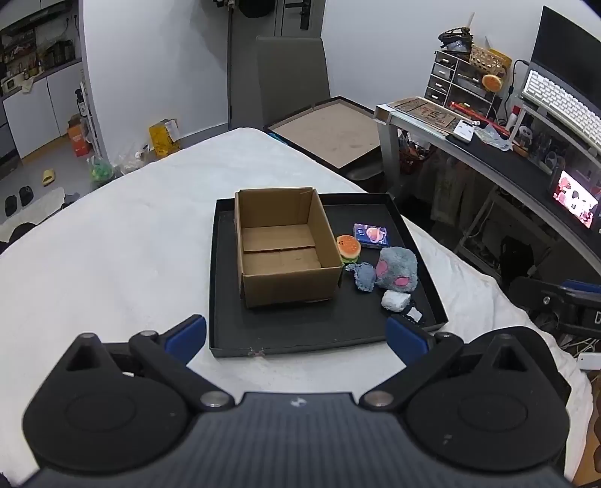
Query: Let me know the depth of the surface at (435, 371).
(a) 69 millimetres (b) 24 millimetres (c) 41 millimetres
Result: a
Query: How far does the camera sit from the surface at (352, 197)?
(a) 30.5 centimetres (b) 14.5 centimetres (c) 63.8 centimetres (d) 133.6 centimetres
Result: c
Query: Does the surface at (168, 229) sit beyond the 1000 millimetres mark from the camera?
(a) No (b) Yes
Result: a
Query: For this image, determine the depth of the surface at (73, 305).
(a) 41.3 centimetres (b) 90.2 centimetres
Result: a
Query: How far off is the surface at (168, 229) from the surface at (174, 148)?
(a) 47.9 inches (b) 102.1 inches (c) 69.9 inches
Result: a
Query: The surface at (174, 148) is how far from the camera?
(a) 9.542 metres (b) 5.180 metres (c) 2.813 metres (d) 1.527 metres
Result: d
